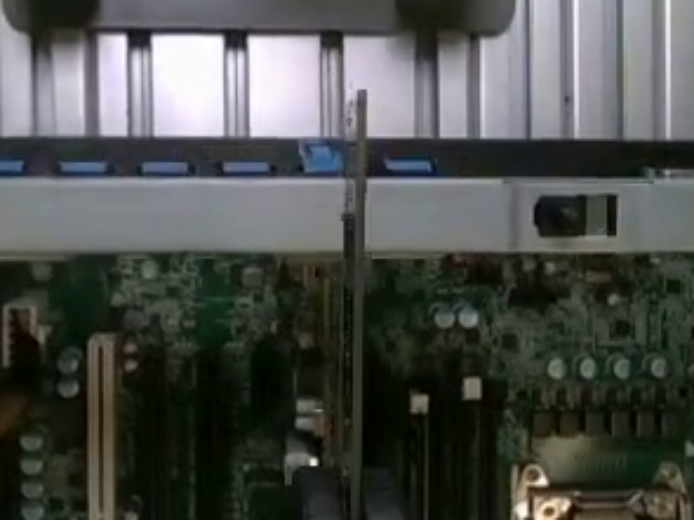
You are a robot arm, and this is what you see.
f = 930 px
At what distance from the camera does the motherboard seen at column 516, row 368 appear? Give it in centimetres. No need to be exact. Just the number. 38
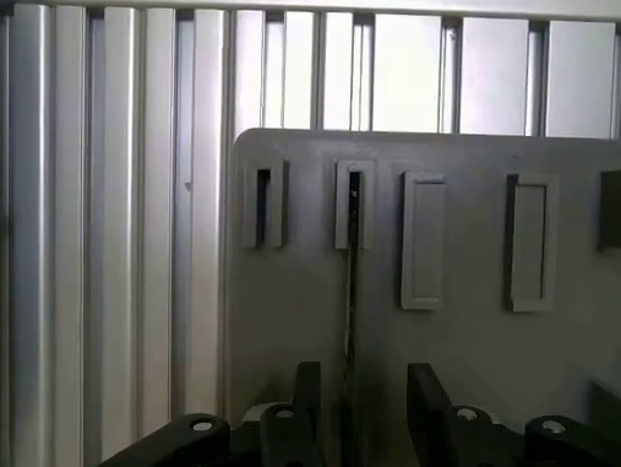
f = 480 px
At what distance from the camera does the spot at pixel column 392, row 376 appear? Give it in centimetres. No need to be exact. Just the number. 21
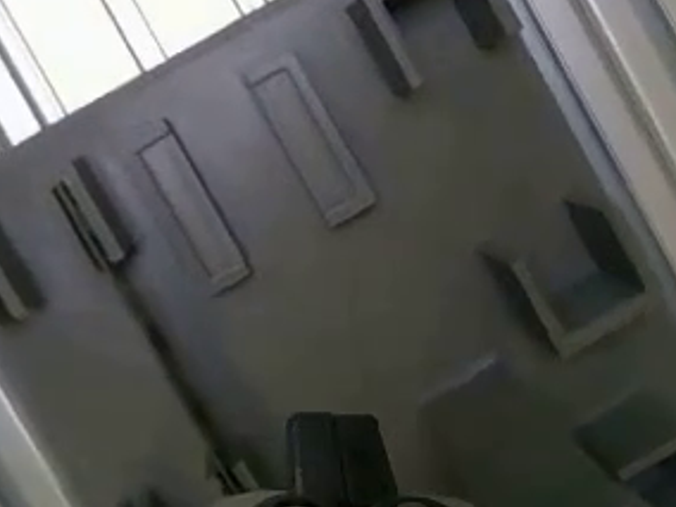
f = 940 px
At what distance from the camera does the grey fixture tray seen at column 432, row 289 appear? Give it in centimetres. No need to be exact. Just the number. 32
